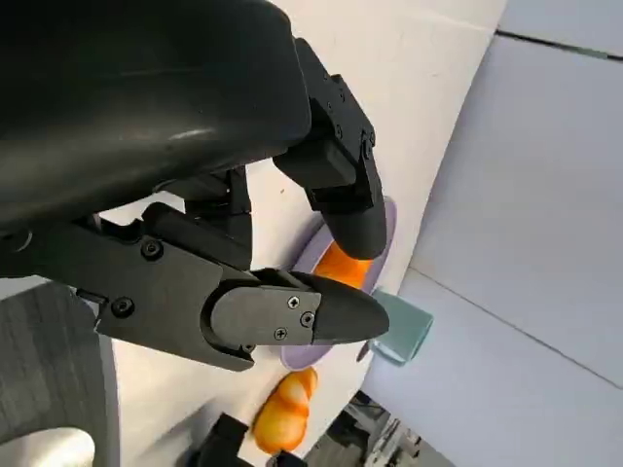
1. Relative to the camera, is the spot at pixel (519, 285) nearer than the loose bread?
no
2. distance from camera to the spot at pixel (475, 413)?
0.716 meters
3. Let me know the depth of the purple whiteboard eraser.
no purple whiteboard eraser visible
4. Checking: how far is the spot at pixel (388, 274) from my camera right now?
0.633 meters
